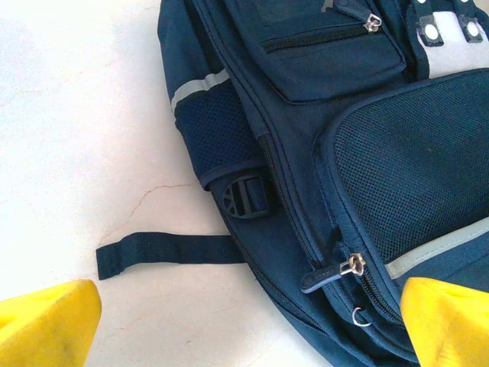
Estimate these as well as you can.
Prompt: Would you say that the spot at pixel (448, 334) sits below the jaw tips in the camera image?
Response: Yes.

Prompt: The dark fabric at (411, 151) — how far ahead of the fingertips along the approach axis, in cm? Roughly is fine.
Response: ~13 cm.

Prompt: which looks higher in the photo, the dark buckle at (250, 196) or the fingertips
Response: The dark buckle at (250, 196).

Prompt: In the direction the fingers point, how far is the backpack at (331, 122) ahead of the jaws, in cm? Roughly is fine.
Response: ~12 cm.

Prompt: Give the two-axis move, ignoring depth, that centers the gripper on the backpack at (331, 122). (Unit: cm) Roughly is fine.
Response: Right: 5 cm, up: 2 cm.

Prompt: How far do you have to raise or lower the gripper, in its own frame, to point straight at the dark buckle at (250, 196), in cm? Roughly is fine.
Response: Down: 4 cm.

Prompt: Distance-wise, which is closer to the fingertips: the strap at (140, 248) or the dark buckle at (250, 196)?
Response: The dark buckle.

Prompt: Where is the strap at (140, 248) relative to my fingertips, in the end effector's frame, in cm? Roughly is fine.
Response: Left: 9 cm, down: 8 cm, forward: 12 cm.

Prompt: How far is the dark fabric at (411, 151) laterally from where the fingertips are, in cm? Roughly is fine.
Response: Right: 11 cm.

